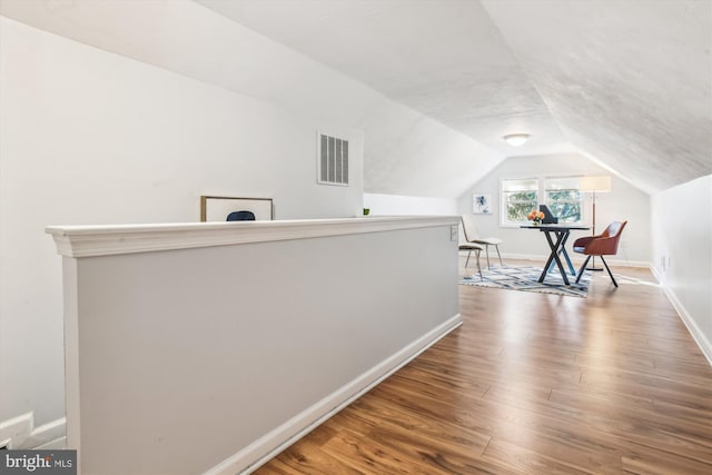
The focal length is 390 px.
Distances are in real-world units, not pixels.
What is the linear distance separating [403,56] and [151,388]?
3097 millimetres

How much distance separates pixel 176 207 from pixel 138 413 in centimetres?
172

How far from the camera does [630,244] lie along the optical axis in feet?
24.3

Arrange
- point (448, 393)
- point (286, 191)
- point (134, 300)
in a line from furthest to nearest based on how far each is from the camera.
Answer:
point (286, 191) > point (448, 393) > point (134, 300)

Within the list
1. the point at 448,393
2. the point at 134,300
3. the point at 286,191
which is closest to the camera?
the point at 134,300

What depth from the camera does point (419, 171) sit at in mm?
6719

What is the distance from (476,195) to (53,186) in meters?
8.32

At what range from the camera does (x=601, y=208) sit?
25.1ft

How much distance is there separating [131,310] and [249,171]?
2.22 m

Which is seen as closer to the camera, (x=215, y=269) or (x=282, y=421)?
(x=215, y=269)

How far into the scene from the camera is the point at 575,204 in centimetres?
791

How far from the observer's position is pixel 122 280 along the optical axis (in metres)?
1.21

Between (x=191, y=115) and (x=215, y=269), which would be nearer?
(x=215, y=269)

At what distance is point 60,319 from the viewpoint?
204cm

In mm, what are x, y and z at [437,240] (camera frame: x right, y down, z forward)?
(684, 28, 3287)

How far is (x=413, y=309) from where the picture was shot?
2.91 metres

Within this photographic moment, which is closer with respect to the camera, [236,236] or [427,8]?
[236,236]

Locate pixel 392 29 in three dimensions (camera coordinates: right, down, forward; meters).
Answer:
(0.26, -1.51, 2.86)

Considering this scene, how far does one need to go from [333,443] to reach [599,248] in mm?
4894

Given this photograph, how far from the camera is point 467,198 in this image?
9.23 metres

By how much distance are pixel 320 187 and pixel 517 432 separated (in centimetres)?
286

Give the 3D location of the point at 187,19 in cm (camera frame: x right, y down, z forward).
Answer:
(-107, -138, 249)

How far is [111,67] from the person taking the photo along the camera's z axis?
2.35 m
